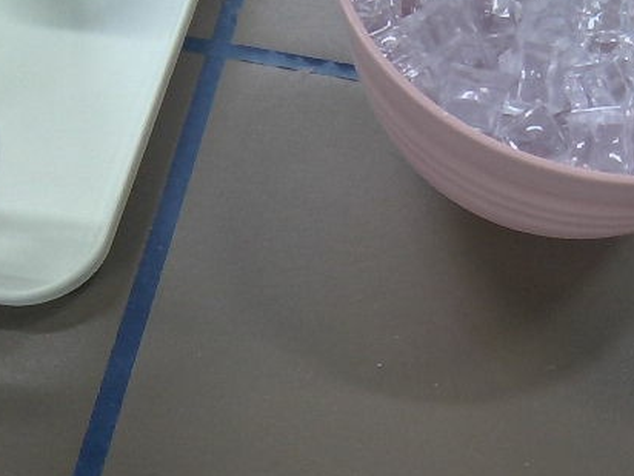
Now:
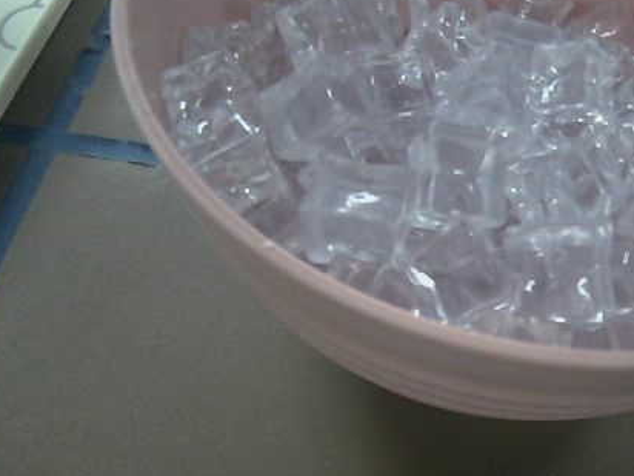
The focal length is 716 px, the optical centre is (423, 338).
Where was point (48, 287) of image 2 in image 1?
[236, 156]
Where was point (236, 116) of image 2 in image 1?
[392, 36]
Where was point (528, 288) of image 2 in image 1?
[580, 147]
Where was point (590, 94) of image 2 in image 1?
[622, 23]
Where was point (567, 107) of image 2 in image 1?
[605, 31]
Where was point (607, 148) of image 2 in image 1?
[632, 60]
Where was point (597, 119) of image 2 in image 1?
[626, 40]
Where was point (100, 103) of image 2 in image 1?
[251, 21]
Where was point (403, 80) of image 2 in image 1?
[495, 10]
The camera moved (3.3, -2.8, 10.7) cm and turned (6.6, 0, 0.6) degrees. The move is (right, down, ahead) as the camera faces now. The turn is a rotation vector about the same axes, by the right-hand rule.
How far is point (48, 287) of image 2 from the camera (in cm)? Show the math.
Match in image 1: (236, 156)
Lens distortion: small
Without the rotation = (236, 156) rotated by (-6.6, 0, -0.6) degrees = (239, 244)
Disparity in x = 239 - 48 = 191 px
Pixels from centre = 239 - 423 = -184 px
Depth = (focal length * move right - pixels from centre * move ahead) / disparity = (716 * 3.3 - (-184) * 10.7) / 191 = (2362.8 - (-1968.8)) / 191 = 4331.6 / 191 = 22.7 cm
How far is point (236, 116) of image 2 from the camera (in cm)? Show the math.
Match in image 1: (392, 36)
Lens distortion: small
Without the rotation = (392, 36) rotated by (-6.6, 0, -0.6) degrees = (391, 129)
Disparity in x = 391 - 236 = 155 px
Pixels from centre = 391 - 423 = -32 px
Depth = (focal length * move right - pixels from centre * move ahead) / disparity = (716 * 3.3 - (-32) * 10.7) / 155 = (2362.8 - (-342.4)) / 155 = 2705.2 / 155 = 17.5 cm
